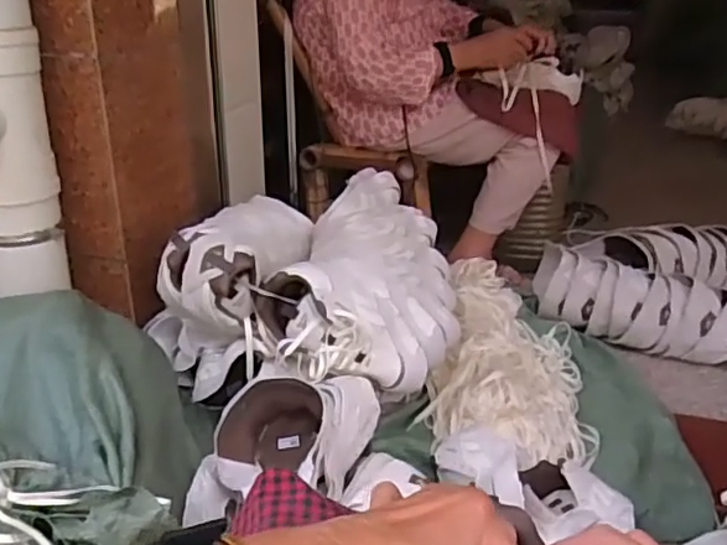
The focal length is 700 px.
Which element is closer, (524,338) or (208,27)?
(208,27)

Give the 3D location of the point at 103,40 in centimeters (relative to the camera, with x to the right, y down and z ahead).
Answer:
(-35.1, -31.4, 94.1)

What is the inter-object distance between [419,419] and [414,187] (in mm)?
560

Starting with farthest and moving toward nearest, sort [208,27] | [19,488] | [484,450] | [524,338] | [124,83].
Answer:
1. [524,338]
2. [208,27]
3. [124,83]
4. [484,450]
5. [19,488]

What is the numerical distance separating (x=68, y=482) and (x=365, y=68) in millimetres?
921

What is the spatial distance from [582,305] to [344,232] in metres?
0.476

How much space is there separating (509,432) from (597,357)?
0.317m

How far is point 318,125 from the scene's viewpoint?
1550mm

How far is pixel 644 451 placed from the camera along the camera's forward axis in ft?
3.269

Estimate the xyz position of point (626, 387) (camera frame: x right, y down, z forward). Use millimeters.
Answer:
(427, 186, 1127)

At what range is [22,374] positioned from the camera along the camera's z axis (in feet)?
2.787

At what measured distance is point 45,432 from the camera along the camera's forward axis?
81.1cm

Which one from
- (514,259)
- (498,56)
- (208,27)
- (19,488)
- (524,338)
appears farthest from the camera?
(514,259)

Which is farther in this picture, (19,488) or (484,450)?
(484,450)

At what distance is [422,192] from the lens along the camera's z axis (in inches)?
58.12

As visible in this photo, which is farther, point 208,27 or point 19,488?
point 208,27

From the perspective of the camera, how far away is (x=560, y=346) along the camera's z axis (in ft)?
4.123

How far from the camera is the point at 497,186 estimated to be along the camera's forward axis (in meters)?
1.431

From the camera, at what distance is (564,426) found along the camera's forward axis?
3.422 ft

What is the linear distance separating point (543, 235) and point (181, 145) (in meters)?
0.829

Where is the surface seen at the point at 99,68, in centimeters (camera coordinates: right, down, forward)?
(-35.7, -27.6, 94.3)

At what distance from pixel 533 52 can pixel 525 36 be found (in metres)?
0.044

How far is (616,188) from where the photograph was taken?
2363 mm
